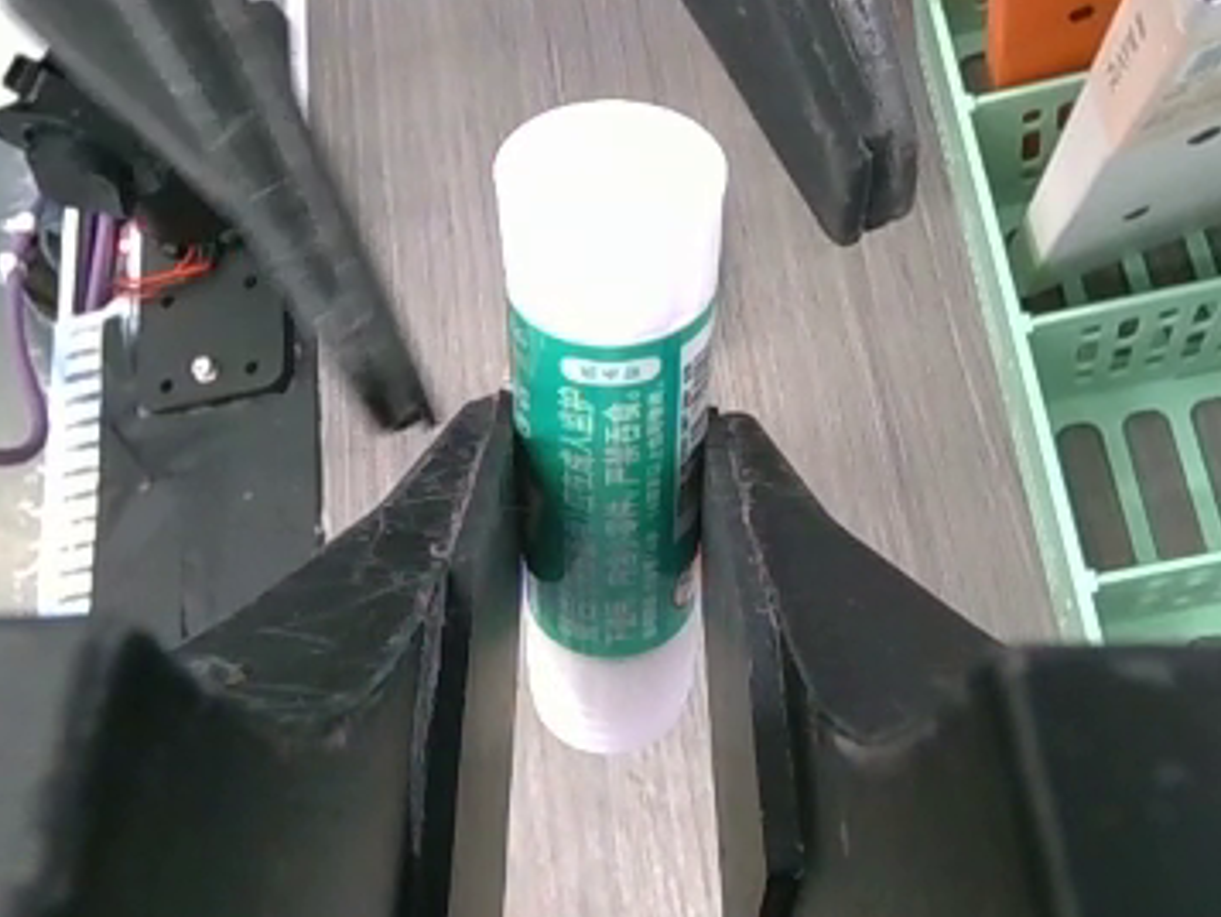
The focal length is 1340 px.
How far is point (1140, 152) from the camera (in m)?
0.301
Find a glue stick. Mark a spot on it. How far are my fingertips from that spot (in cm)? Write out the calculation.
Where the fingertips would meet: at (619, 444), depth ≈ 14.9 cm
Glue stick: at (607, 183), depth ≈ 11.2 cm
Ahead = object depth − fingertip depth = 11.2 − 14.9 = -3.7 cm
Right of the fingertips ≈ 0.0 cm
Down from the fingertips ≈ -2.6 cm
Distance = √(ahead² + right² + down²) = √((-3.7)² + 0.0² + (-2.6)²) = 4.5 cm
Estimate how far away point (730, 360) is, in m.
0.524
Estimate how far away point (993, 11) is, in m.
0.414
